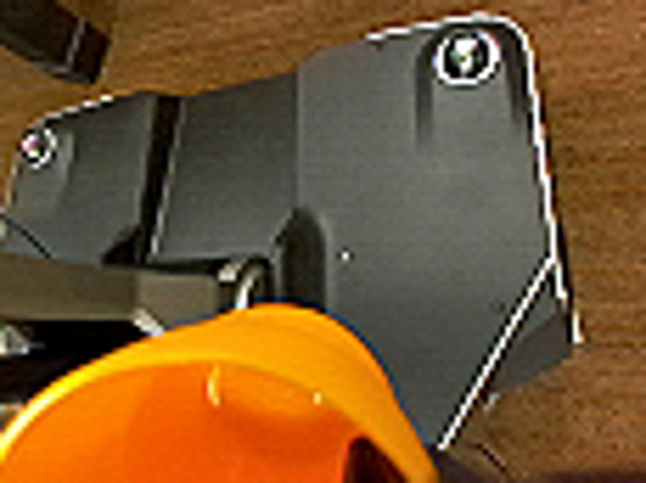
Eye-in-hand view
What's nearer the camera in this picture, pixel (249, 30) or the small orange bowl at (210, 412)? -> The small orange bowl at (210, 412) sits closer.
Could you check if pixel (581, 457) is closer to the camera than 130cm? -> yes
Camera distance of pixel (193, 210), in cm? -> Pixel (193, 210) sits about 58.5cm away.
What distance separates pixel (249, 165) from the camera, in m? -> 0.574m, roughly.
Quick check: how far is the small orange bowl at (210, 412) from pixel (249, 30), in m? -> About 0.749m.
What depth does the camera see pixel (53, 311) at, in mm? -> It's about 283mm away.
